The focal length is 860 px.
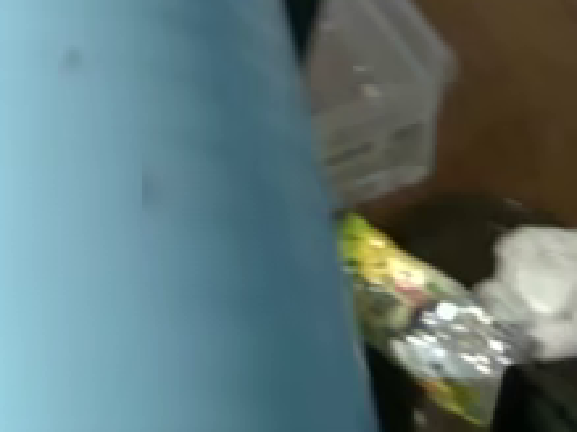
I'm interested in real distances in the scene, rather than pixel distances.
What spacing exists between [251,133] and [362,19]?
522 millimetres

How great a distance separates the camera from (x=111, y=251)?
0.063 metres

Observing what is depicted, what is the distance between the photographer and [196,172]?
2.76 inches

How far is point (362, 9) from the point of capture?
22.69 inches

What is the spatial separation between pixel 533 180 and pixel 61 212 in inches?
20.29

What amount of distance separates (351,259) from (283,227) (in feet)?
1.415

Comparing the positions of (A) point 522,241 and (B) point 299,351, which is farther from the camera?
(A) point 522,241

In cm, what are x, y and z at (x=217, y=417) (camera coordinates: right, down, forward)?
(-0.5, 1.4, 6.3)

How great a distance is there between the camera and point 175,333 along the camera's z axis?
63 mm

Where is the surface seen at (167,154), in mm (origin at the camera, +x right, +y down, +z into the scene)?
(-10, -5, 69)

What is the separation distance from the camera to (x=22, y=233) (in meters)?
0.061

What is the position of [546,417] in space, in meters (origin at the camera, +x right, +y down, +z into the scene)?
(0.024, 0.019, 0.089)

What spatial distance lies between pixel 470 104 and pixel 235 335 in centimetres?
54.8

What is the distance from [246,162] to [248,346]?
1.7 cm

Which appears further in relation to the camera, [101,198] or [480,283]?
[480,283]

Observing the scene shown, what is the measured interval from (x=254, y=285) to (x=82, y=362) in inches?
0.65

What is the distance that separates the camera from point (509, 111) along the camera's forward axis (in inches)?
23.07

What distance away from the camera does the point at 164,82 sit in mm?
72

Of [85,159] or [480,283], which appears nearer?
[85,159]

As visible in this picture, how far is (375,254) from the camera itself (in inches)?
19.88

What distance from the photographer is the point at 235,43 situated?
0.267ft
